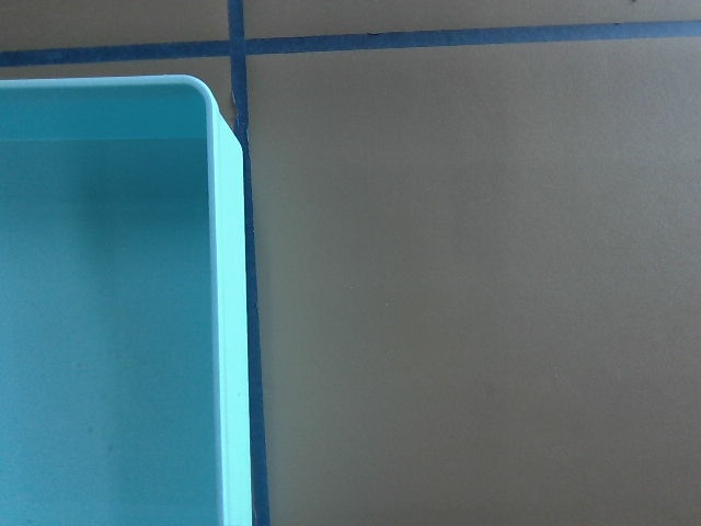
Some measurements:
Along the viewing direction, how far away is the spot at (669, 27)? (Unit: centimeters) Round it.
33 cm

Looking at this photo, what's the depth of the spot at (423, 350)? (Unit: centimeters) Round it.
35 cm

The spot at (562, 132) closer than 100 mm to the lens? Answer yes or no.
no

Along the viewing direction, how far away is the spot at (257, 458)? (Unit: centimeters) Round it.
35 cm

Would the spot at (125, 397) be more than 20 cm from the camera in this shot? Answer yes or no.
yes

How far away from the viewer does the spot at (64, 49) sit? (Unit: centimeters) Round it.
33 cm

